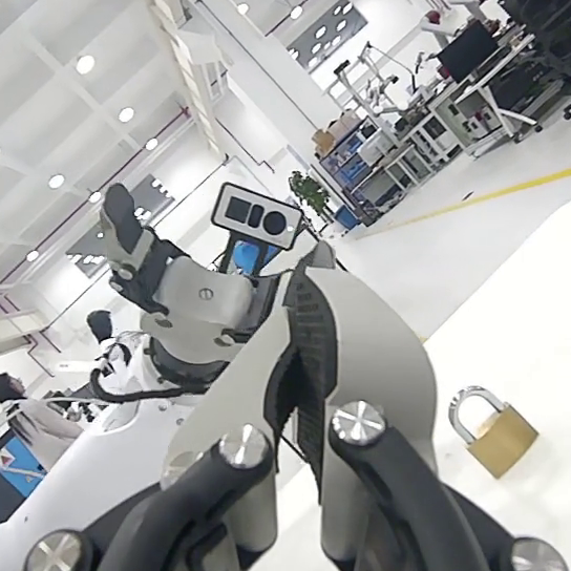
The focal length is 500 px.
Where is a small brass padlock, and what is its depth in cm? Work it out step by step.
Pixel: (499, 437)
Opposite edges: (466, 447), (511, 405)
Apparent size = √((511 − 466)² + (447 − 405)²) = 62 px
Actual size ≈ 4.4 cm
Depth = focal length × actual size / apparent size = 500 × 4.4 / 62 = 35.5 cm
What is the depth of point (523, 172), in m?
3.579
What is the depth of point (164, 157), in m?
6.212
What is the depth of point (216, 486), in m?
0.077
